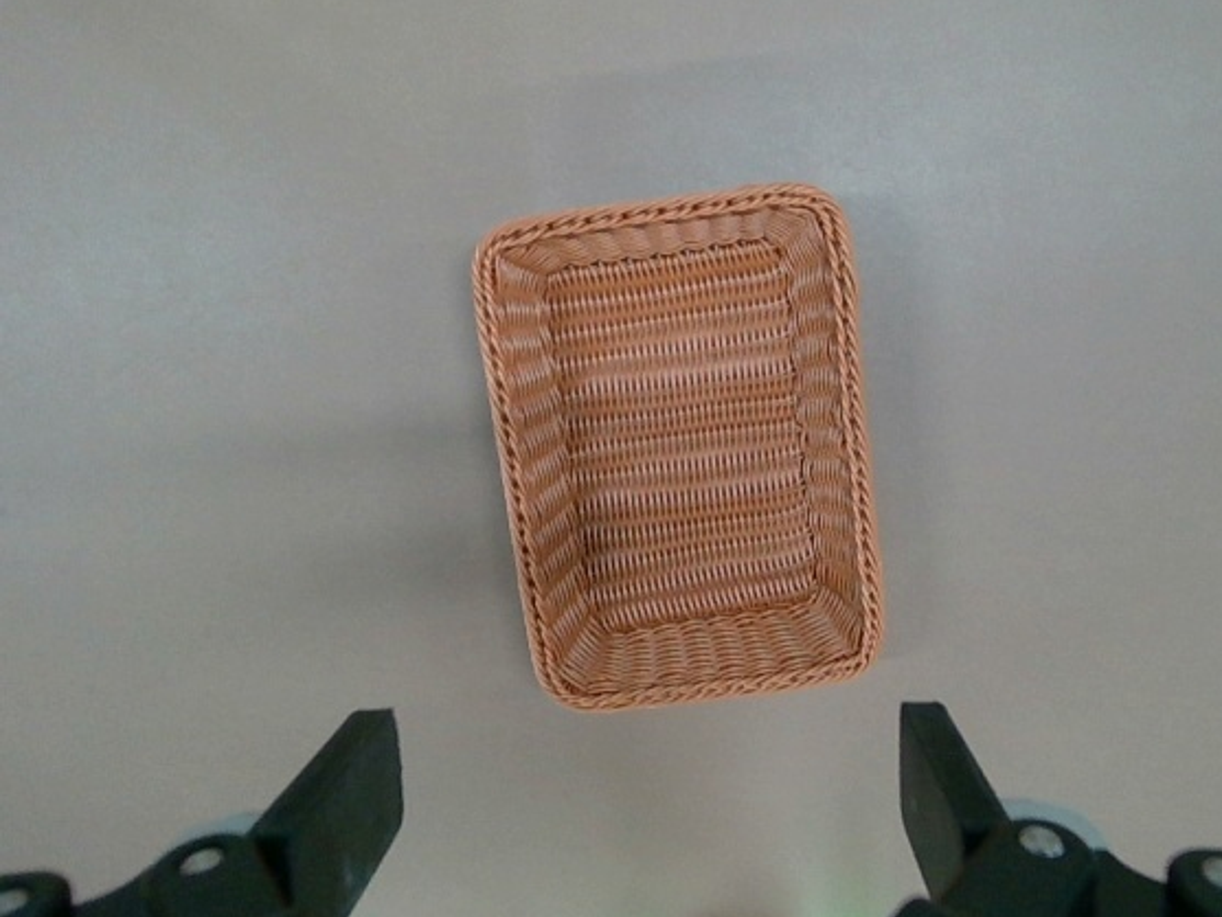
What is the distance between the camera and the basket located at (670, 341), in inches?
Looks like 23.8 inches.

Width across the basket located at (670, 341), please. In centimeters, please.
It's about 23.9 centimeters across.

